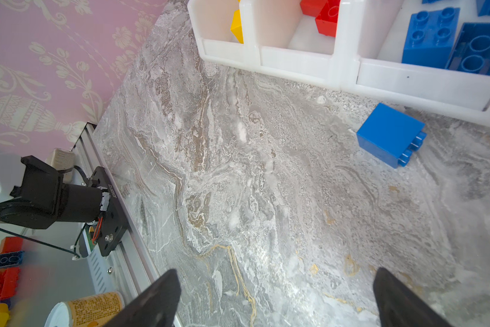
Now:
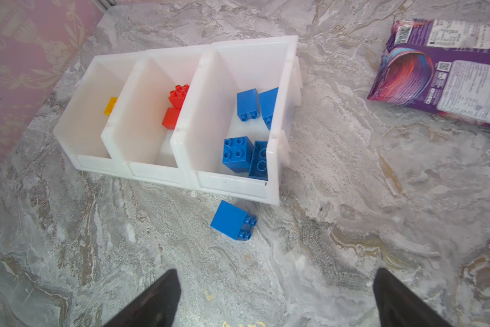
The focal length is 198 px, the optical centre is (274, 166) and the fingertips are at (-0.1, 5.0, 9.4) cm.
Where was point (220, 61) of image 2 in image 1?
out of view
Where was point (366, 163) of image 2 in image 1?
out of view
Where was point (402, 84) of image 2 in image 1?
out of view
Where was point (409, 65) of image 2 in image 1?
out of view
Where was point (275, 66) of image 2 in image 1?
out of view
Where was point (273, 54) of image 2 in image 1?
out of view
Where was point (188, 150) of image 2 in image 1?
[363, 18]
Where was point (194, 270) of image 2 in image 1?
[312, 187]
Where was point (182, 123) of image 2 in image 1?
out of view
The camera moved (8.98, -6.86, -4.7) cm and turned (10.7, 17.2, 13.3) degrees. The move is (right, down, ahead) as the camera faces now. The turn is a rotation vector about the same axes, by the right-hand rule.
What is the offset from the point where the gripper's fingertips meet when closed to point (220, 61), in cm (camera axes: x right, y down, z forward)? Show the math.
Match in image 1: out of view, so can't triangulate
Estimated depth ≈ 26.9 cm
Right of the camera ≈ -7.4 cm
Down from the camera ≈ -13.5 cm
From the fingertips = (right, down, depth) − fingertips = (-7.4, -13.5, 26.9) − (-0.1, 5.0, 9.4) = (-7.3, -18.5, 17.5) cm
If I closed now, would that point be between the fingertips? no
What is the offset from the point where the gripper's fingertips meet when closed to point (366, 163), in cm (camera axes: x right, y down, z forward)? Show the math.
Match in image 1: out of view, so can't triangulate
Estimated depth ≈ 24.1 cm
Right of the camera = (x − centre x) × depth ÷ focal length = (366 − 274) × 24.1 ÷ 198 = 11.2 cm
Down from the camera = (y − centre y) × depth ÷ focal length = (163 − 166) × 24.1 ÷ 198 = -0.4 cm
From the fingertips = (right, down, depth) − fingertips = (11.2, -0.4, 24.1) − (-0.1, 5.0, 9.4) = (11.3, -5.4, 14.7) cm
If I closed now, would that point be between the fingertips? no
